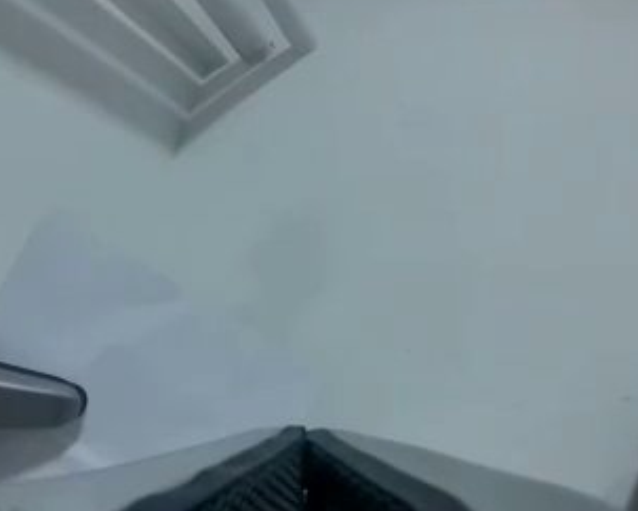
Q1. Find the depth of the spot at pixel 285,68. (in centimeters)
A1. 114.4 cm.

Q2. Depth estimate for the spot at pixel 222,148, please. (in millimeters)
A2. 1165 mm.

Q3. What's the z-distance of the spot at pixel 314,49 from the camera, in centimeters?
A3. 111.6 cm.

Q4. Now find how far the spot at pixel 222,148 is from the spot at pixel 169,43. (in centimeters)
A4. 55.2 cm.

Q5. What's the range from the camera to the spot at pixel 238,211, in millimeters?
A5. 1062 mm.

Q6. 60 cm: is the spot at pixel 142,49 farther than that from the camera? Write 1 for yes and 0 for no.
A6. 1

